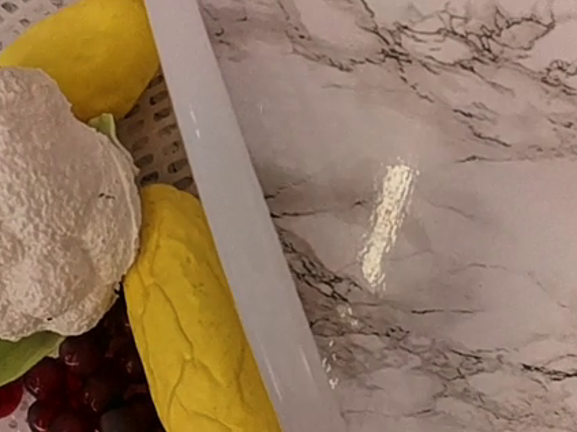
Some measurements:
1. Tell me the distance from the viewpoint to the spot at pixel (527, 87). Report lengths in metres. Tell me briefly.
Roughly 0.190 m.
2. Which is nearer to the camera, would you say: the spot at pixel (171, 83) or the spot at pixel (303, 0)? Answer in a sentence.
The spot at pixel (171, 83) is closer to the camera.
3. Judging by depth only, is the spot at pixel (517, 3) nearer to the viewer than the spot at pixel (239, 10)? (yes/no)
Yes
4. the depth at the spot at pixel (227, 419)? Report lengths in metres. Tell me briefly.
Depth: 0.142 m.
